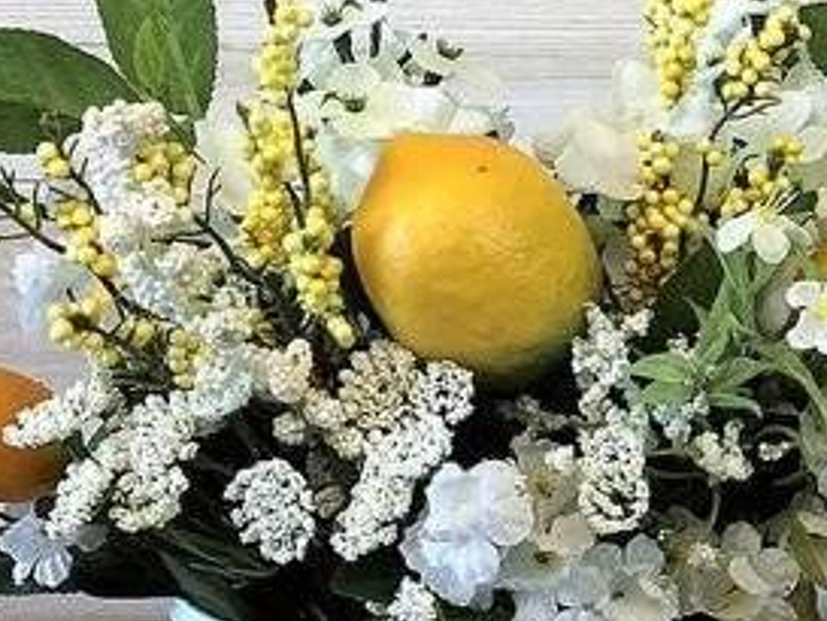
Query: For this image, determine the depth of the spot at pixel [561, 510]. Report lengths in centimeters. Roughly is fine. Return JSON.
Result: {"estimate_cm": 85}
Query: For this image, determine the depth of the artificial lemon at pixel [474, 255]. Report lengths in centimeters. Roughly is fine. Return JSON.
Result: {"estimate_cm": 83}
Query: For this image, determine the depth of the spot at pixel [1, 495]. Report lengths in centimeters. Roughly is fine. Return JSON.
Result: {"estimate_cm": 87}
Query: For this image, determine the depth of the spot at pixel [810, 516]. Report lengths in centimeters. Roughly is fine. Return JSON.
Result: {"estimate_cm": 87}
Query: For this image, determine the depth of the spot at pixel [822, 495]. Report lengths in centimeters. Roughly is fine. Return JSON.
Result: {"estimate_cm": 86}
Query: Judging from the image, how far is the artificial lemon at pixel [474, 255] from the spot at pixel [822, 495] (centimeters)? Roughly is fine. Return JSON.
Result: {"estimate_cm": 10}
